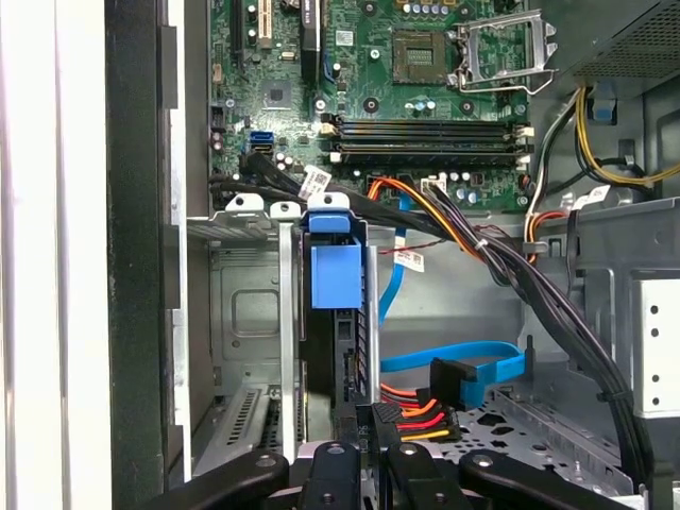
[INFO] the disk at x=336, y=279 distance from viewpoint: 7 inches
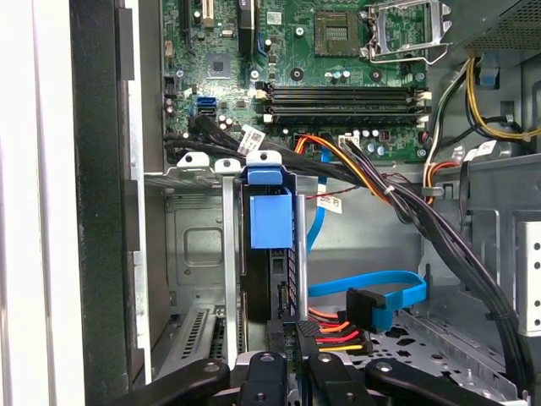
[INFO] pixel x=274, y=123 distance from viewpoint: 12 inches
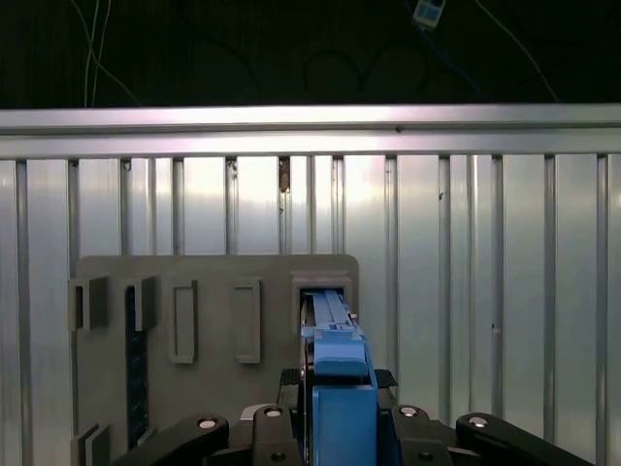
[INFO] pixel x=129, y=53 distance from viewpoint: 45 inches
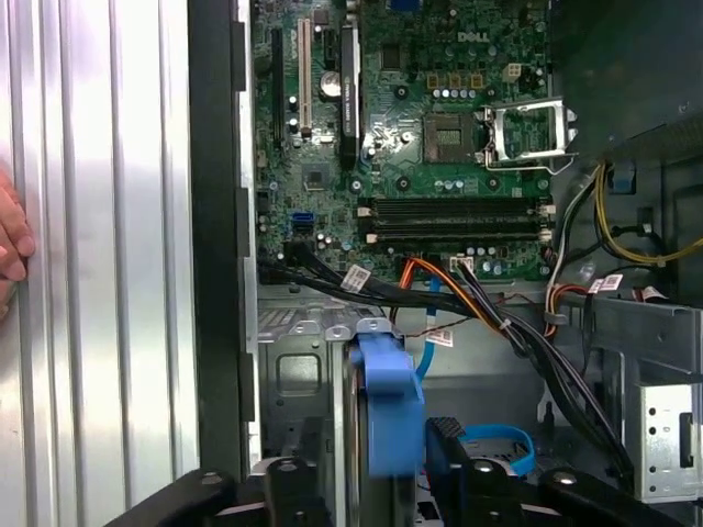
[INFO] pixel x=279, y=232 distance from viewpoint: 14 inches
